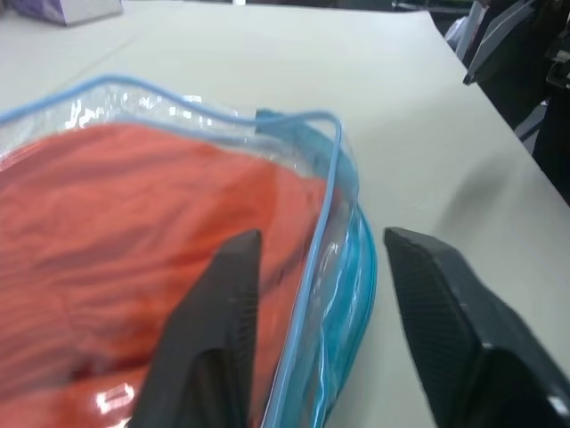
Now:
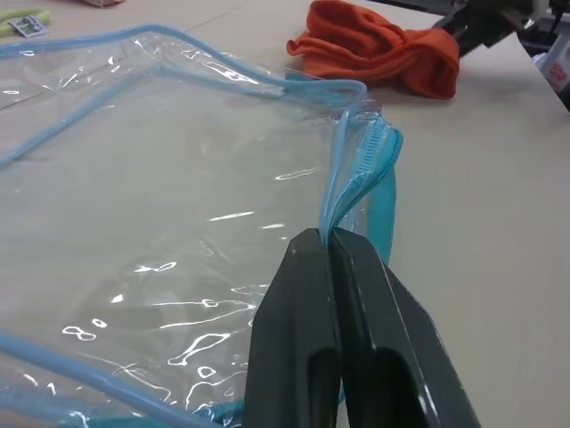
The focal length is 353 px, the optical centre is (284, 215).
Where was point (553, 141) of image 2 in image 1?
[481, 164]
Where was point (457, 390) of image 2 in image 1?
on the gripper
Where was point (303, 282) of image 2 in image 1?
on the gripper
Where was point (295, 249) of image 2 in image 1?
on the gripper
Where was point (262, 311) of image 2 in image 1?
on the gripper
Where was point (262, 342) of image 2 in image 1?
on the gripper
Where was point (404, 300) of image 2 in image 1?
on the gripper
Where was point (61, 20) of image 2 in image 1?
out of view
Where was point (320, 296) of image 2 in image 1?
on the gripper
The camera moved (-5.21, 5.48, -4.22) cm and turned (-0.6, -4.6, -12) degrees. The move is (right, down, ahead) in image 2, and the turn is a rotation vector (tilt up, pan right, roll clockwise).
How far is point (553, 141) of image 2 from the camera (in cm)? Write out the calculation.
In image 1: (481, 164)
Lens distortion: too large to triangulate
Estimated depth ~ 29.0 cm
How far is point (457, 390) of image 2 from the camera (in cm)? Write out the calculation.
In image 1: it moves with the camera, so can't triangulate
Estimated depth ~ 5.4 cm
